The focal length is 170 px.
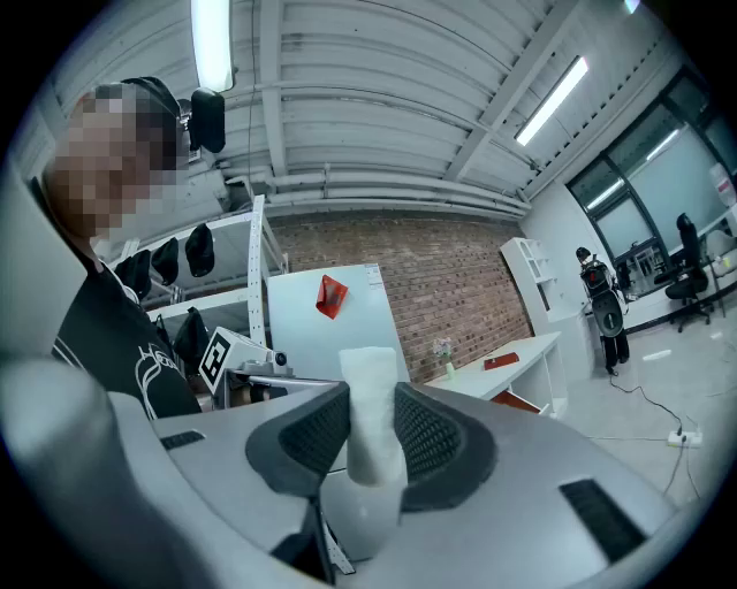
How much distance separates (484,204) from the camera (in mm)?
2100

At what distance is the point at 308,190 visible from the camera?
1.464m

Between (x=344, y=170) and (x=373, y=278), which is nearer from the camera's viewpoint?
(x=373, y=278)

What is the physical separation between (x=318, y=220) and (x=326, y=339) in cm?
141.7

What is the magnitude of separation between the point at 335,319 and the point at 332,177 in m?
1.297

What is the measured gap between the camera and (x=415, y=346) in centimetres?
144.9

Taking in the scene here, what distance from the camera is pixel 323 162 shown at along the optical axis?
1564 millimetres

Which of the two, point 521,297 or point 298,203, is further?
point 521,297

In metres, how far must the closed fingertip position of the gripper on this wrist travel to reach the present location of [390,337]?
0.684

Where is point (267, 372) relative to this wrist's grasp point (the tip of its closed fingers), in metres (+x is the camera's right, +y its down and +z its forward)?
(-0.118, 0.041, 0.072)

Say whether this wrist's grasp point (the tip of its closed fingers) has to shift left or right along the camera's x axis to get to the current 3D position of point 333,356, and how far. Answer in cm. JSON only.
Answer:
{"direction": "left", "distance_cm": 15.3}

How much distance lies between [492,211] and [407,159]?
1.669 m

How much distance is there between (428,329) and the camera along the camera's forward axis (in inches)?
60.33

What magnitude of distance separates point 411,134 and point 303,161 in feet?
3.867

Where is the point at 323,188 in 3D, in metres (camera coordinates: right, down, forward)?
(-0.475, -1.022, 1.487)

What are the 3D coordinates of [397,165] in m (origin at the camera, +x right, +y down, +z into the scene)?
(0.304, -1.539, 1.779)

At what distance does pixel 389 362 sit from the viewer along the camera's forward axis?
0.351 ft

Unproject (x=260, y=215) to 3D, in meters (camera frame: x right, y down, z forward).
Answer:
(-0.587, -0.413, 0.777)

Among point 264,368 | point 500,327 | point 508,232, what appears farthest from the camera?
point 508,232

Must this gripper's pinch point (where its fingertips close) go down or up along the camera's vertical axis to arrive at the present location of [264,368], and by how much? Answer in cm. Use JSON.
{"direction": "down", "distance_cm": 3.5}

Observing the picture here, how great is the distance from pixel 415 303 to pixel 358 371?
60.86 inches

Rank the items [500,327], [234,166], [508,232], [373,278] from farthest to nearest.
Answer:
[508,232] → [500,327] → [234,166] → [373,278]

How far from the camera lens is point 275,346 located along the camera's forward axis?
637 millimetres

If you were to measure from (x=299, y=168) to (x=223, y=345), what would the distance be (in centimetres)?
206.9

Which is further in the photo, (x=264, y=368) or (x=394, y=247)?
(x=394, y=247)

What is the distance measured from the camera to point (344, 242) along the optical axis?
164.7 cm

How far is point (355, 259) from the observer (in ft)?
5.268
